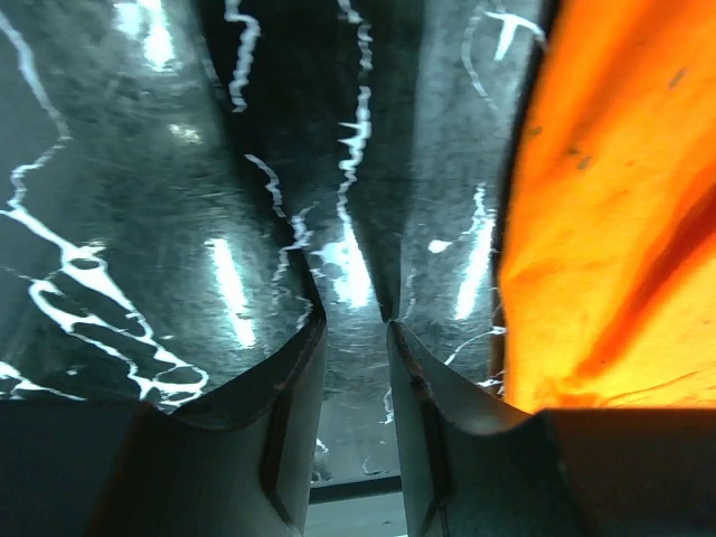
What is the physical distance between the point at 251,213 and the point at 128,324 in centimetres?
6.0

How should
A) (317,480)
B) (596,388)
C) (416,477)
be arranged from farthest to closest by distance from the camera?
1. (317,480)
2. (596,388)
3. (416,477)

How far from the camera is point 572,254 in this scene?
131mm

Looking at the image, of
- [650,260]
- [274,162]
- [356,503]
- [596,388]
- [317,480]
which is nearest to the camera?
[274,162]

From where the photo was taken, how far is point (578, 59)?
8.9cm

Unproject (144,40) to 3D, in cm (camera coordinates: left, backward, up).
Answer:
(3.9, -7.8, 4.2)

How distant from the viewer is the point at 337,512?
31.5 centimetres

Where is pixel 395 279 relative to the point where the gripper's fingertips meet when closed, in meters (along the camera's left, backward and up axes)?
(-0.013, 0.013, 0.017)

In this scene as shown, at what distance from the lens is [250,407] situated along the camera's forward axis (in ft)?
0.238

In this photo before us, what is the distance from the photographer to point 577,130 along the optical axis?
0.101m

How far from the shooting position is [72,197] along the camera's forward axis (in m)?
0.099

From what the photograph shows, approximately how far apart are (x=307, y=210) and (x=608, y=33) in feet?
0.246

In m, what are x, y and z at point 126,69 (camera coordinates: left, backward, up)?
(0.044, -0.081, 0.038)

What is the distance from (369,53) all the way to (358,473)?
24.7 centimetres

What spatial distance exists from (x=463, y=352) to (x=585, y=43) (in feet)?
0.389

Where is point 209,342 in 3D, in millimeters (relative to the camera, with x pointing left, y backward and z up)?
(51, -148, -24)

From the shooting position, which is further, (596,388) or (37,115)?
(596,388)

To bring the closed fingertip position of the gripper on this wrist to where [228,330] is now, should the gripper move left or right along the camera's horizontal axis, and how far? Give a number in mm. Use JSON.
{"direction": "left", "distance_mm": 41}

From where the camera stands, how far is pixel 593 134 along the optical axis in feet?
0.333

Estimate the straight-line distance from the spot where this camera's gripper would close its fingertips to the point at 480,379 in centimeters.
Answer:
7.8

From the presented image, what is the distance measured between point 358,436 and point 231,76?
7.40 inches

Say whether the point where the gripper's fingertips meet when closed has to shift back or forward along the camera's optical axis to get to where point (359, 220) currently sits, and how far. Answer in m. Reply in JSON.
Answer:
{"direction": "back", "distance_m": 0.033}

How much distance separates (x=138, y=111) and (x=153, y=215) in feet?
0.089

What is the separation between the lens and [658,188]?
0.374ft

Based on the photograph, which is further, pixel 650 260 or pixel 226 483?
pixel 650 260

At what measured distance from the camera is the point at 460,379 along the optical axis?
0.301ft

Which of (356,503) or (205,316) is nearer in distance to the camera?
(205,316)
